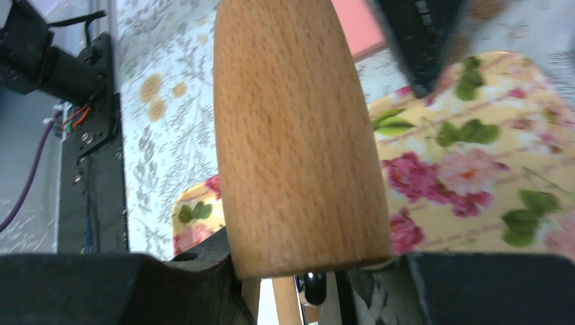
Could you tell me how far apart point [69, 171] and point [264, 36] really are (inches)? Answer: 17.1
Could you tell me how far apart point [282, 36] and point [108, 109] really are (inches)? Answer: 15.4
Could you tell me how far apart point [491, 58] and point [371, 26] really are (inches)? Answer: 3.9
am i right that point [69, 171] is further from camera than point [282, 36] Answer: Yes.
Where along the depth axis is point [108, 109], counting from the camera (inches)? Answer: 15.1
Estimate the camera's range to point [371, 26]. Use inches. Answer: 9.7
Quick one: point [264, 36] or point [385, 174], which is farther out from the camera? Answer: point [385, 174]
